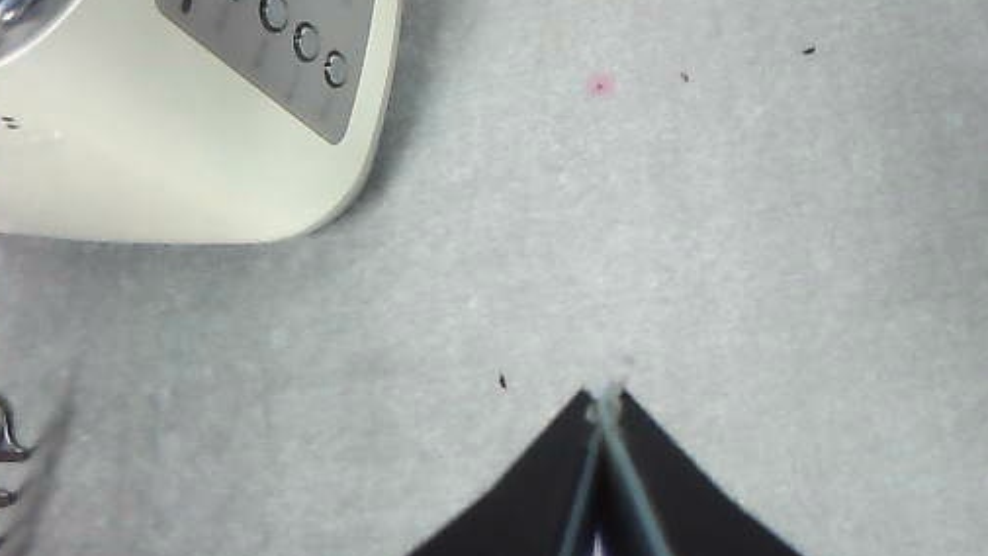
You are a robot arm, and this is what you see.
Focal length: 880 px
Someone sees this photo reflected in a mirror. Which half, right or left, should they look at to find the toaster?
right
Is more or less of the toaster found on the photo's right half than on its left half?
less
